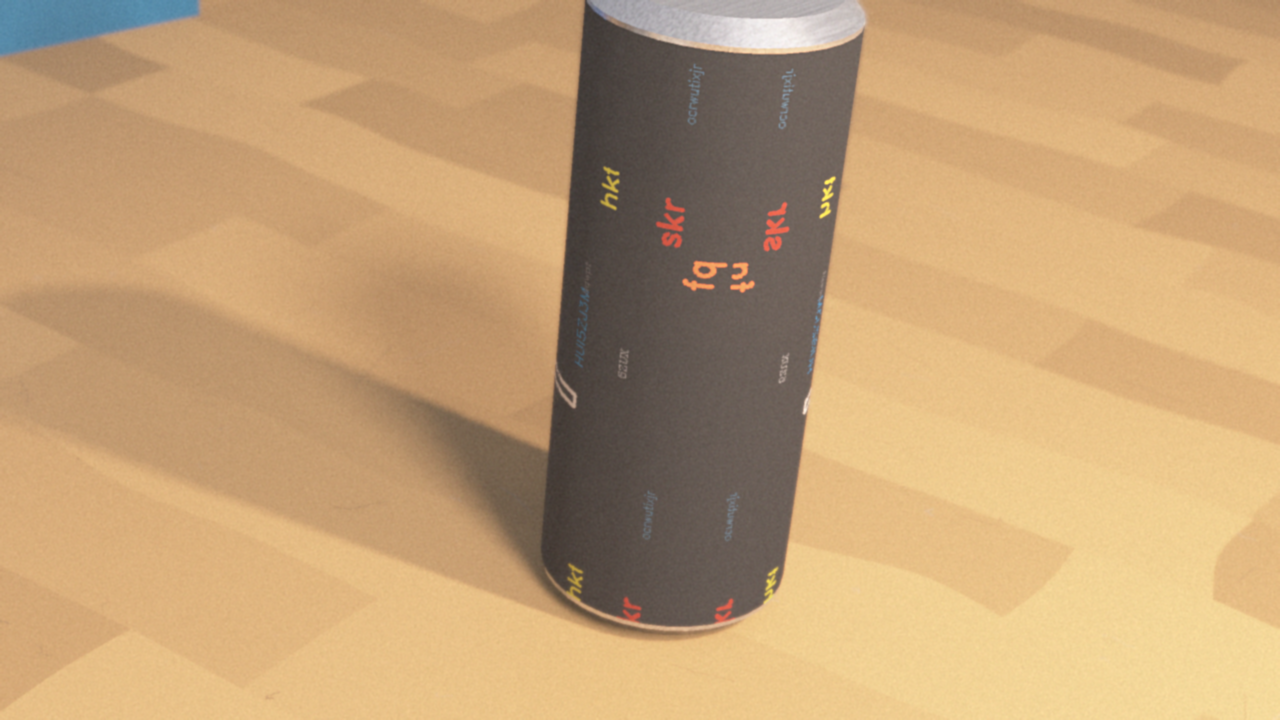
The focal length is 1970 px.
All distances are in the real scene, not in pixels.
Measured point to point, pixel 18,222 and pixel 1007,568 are 30 centimeters apart.
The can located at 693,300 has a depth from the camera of 37 centimeters.
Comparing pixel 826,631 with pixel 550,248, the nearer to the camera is pixel 826,631.
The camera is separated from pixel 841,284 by 57 centimeters.
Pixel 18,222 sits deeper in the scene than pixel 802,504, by 10 centimeters.
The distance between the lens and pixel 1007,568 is 45 centimeters.
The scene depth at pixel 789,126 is 36 centimeters.
